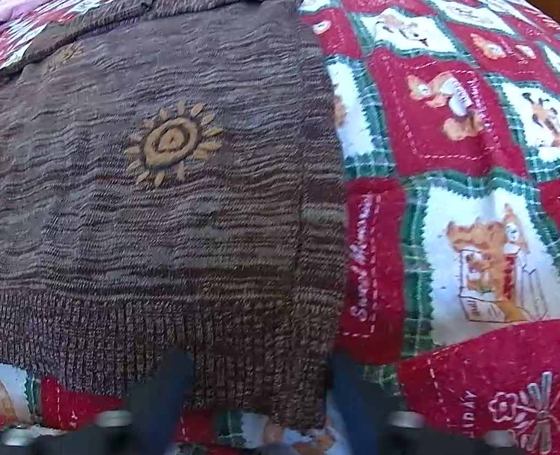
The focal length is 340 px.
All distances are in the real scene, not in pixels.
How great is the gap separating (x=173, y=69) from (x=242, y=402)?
8.21 inches

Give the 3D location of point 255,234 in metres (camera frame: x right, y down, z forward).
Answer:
(-0.010, 0.003, 0.136)

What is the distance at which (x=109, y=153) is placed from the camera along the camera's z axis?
0.171 meters

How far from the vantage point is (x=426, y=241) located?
5.33 inches

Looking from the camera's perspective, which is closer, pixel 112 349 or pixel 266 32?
pixel 112 349

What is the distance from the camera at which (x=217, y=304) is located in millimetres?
123

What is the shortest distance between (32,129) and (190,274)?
191mm

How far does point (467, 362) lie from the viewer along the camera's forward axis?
9.7 centimetres

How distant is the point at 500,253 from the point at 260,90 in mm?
149

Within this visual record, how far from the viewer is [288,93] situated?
17.8 centimetres

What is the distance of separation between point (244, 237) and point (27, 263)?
0.397 feet

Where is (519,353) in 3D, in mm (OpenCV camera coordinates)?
(86, 40, 89)

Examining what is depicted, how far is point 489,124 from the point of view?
0.160 meters

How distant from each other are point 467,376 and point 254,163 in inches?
4.96

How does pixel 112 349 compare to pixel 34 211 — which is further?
pixel 34 211

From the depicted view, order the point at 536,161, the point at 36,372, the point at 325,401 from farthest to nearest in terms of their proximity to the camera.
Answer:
1. the point at 536,161
2. the point at 36,372
3. the point at 325,401

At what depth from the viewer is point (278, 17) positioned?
23.6 centimetres

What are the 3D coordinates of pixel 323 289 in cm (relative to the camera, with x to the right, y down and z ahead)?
(1.6, 2.2, 12.0)

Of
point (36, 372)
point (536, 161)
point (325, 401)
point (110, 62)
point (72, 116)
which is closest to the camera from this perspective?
point (325, 401)

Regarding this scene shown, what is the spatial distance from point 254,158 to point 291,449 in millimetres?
131

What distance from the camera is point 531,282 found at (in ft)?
0.375

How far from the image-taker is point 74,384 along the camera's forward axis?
11.6cm

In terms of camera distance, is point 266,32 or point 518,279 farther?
point 266,32
